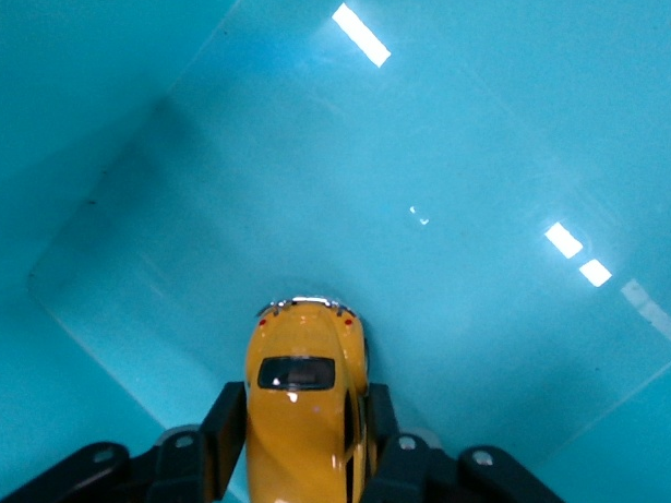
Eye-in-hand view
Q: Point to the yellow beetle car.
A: column 304, row 395
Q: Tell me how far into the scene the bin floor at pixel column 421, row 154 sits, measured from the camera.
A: 0.165 meters
